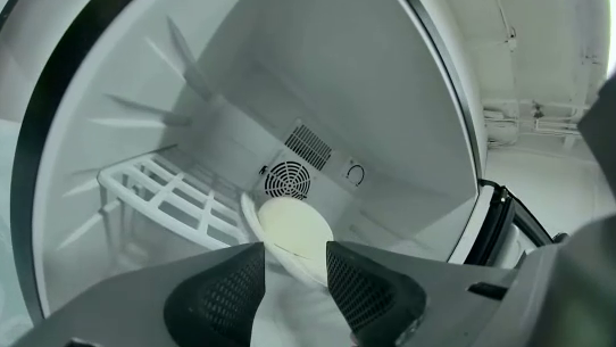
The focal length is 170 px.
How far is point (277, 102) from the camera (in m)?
0.26
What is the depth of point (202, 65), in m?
0.11
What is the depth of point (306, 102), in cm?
27.1
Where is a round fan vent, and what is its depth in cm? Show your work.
Position in the image: (285, 180)
Edge pixels: (265, 177), (311, 181)
Size in the image = sqrt((311 - 265)**2 + (181 - 177)**2) = 46 px
Real size ~ 7.9 cm
Depth = focal length * real size / size in the image = 170 * 7.9 / 46 = 29.2 cm
